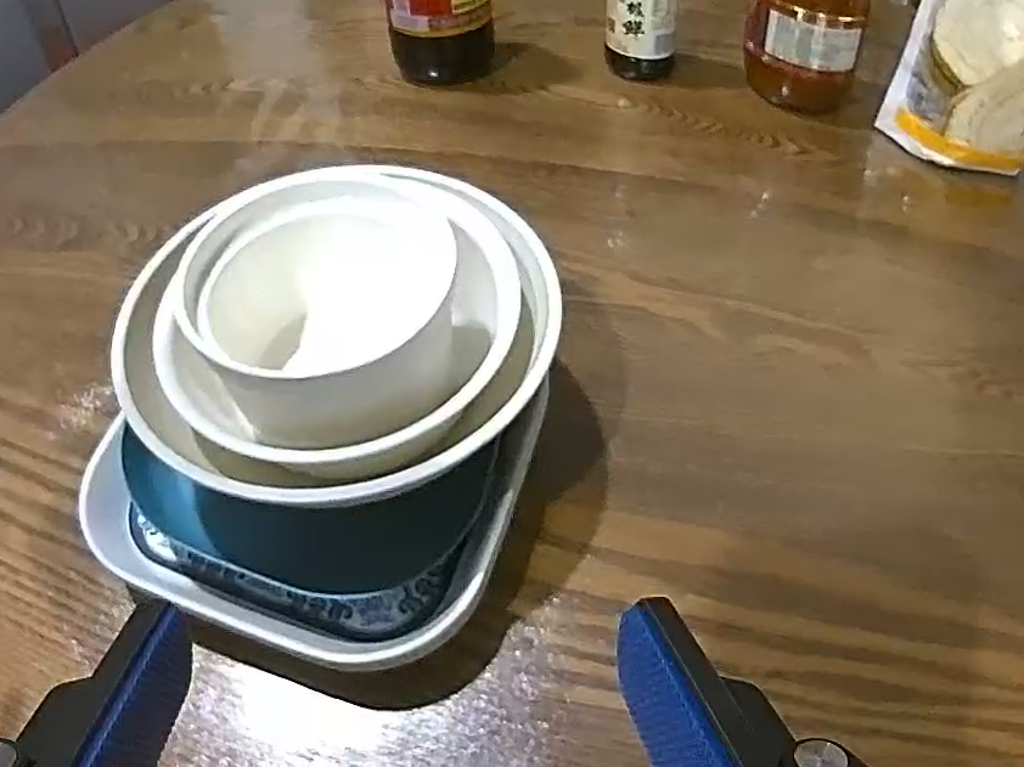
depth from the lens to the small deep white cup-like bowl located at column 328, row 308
24.7 cm
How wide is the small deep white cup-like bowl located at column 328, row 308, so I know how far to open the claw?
7.5 cm
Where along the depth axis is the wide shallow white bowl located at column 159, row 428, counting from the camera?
21.2 cm
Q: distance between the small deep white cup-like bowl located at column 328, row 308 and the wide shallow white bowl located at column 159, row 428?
7.1 cm
